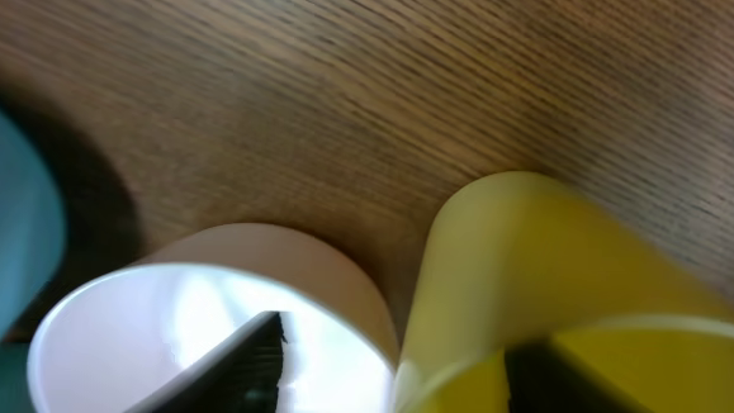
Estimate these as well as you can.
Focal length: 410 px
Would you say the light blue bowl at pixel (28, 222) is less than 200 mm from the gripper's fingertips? Yes
